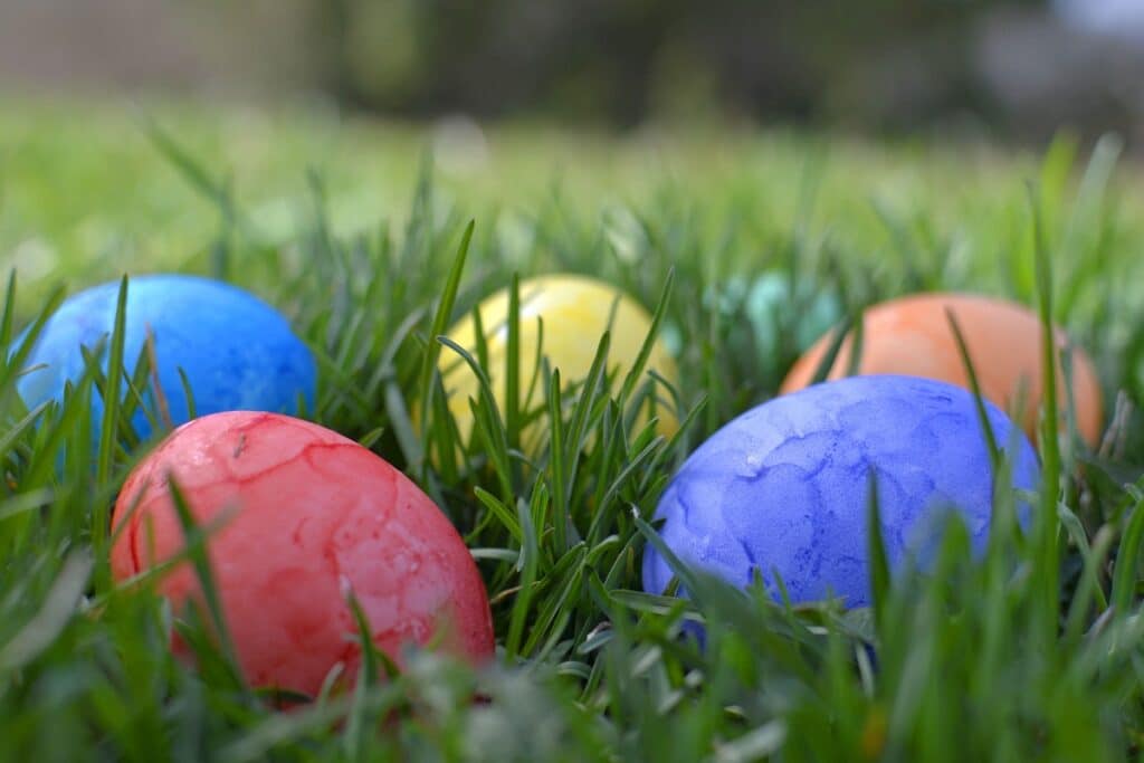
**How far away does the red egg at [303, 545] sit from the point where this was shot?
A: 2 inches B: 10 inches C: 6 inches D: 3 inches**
B

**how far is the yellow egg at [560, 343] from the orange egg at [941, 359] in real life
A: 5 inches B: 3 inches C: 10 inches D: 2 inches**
B

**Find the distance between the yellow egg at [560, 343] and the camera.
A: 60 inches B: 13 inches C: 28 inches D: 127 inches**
B

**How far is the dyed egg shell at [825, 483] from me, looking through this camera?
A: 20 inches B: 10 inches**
B

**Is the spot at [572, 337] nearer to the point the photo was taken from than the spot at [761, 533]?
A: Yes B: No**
B

